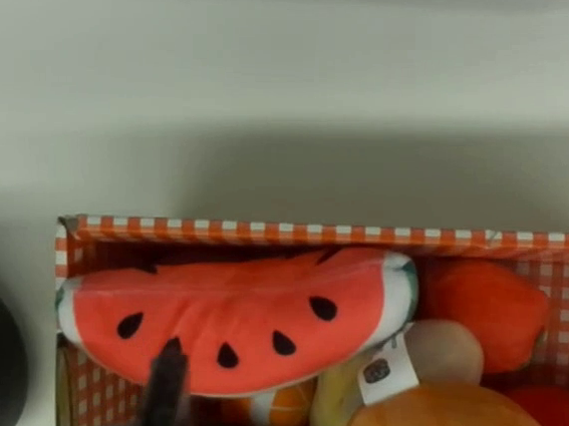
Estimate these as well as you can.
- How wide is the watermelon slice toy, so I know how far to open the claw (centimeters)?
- 5.2 cm
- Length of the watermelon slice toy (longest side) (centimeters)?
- 12.8 cm
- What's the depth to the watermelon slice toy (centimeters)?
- 27.5 cm
